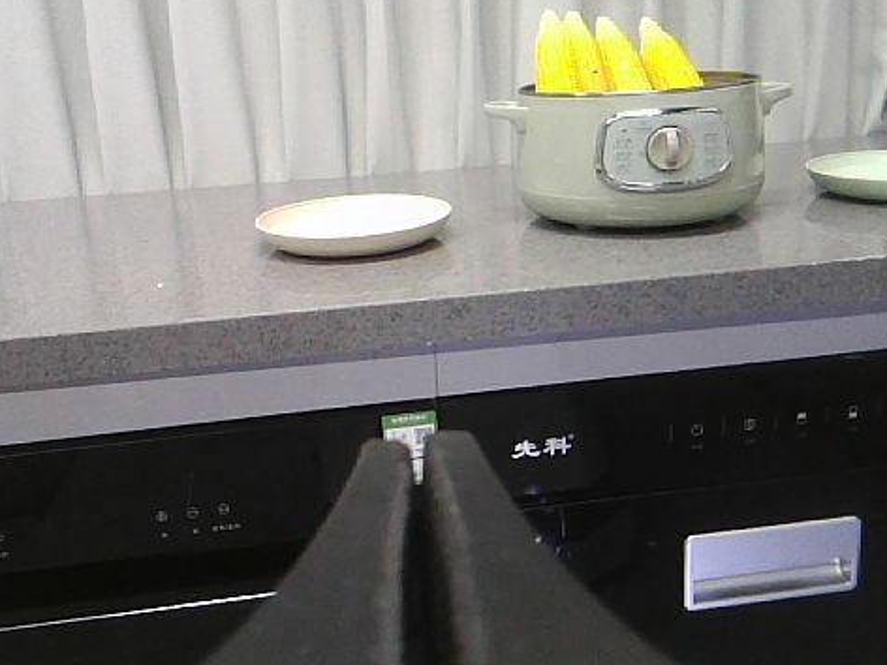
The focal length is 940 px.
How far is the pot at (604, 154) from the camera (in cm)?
86.8
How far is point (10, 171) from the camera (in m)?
1.28
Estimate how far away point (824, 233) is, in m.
0.84
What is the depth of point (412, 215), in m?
0.97
